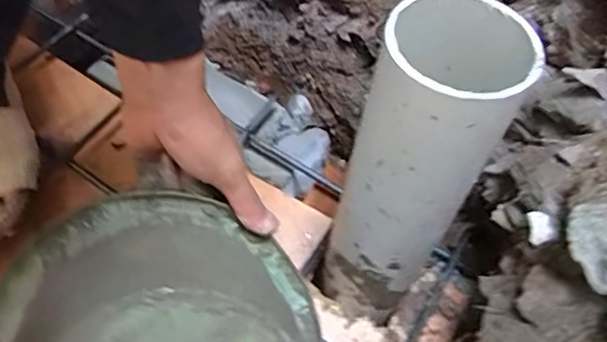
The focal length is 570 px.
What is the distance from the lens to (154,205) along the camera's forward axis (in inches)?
17.09

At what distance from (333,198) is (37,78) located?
0.394 m

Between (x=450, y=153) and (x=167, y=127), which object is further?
(x=167, y=127)

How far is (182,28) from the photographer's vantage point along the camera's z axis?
35.5cm

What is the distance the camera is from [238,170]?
42.6 cm

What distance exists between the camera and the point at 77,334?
0.876 feet

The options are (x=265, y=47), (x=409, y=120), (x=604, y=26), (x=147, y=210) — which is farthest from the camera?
(x=265, y=47)

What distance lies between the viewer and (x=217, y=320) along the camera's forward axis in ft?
0.950

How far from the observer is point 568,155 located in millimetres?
492

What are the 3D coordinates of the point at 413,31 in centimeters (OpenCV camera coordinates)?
(7.2, -9.4, 38.3)

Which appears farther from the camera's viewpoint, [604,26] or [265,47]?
[265,47]

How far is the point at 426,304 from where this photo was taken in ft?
1.949

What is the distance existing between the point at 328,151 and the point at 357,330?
23.9 cm

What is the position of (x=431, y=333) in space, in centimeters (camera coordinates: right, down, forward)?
(11.8, 15.3, 58.2)

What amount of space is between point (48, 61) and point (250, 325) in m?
0.537

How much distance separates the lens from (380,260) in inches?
19.32

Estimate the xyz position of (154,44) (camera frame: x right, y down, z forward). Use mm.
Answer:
(-100, -84, 364)

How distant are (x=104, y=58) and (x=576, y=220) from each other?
55.1cm

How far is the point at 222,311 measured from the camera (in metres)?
0.290

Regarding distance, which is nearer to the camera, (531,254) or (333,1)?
(531,254)

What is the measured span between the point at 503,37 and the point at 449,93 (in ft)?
0.237

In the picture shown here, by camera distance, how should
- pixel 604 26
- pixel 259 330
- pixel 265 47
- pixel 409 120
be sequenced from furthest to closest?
pixel 265 47 → pixel 604 26 → pixel 409 120 → pixel 259 330

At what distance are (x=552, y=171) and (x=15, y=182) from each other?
487 millimetres
